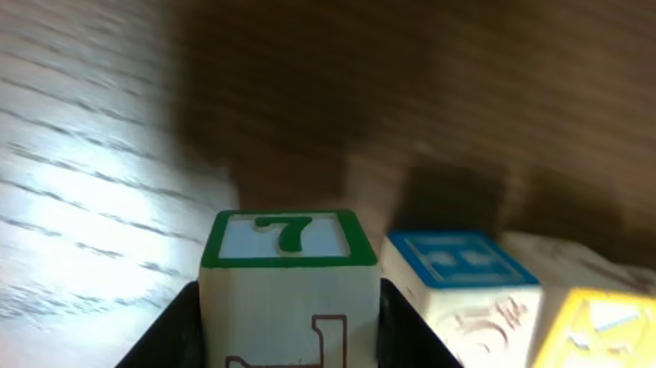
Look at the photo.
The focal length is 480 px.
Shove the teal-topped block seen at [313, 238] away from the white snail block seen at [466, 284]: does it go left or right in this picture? Left.
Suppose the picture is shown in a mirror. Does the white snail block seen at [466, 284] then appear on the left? Yes.
